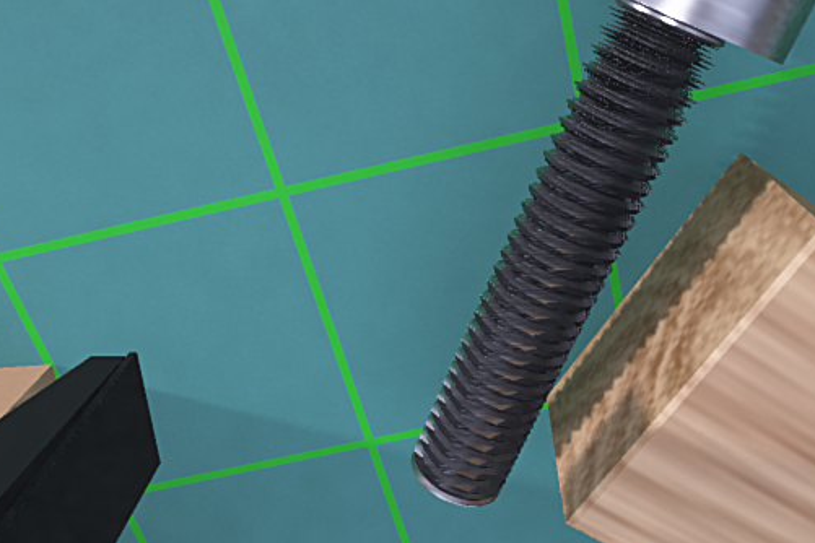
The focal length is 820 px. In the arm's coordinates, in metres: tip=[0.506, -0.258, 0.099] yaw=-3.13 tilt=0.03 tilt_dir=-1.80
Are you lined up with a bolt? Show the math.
Bolt: pixel (579, 226)
Where the gripper would land: (550, 319)
Error right in the image ≈ 0.004 m
Error up in the image ≈ 0.014 m
Image right, in the arm's axes = (cos(yaw), sin(yaw)) = (cos(-3.13), sin(-3.13)) = (-1.000, -0.012)
Image up, in the arm's axes = (-sin(yaw), cos(yaw)) = (0.012, -1.000)
Move = error right * image right + error up * image up = 0.004 * (-1.000, -0.012) + 0.014 * (0.012, -1.000) = (-0.004, -0.014) m
New position = tip + move = (0.506, -0.258) + (-0.004, -0.014) = (0.502, -0.272) m
Distance to move = sqrt((-0.004)^2 + (-0.014)^2) = 0.015 m
Lined up (within 0.02 m)? 0.015 < 0.02, so yes
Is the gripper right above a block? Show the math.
Block: pixel (781, 408)
Where the gripper would land: (550, 319)
Error right in the image ≈ 0.029 m
Error up in the image ≈ -0.005 m
Image right, in the arm's axes = (cos(yaw), sin(yaw)) = (cos(-3.13), sin(-3.13)) = (-1.000, -0.012)
Image up, in the arm's axes = (-sin(yaw), cos(yaw)) = (0.012, -1.000)
Move = error right * image right + error up * image up = 0.029 * (-1.000, -0.012) + (-0.005) * (0.012, -1.000) = (-0.029, 0.005) m
New position = tip + move = (0.506, -0.258) + (-0.029, 0.005) = (0.477, -0.253) m
Distance to move = sqrt((-0.029)^2 + 0.005^2) = 0.029 m
Lined up (within 0.02 m)? 0.029 >= 0.02, so no
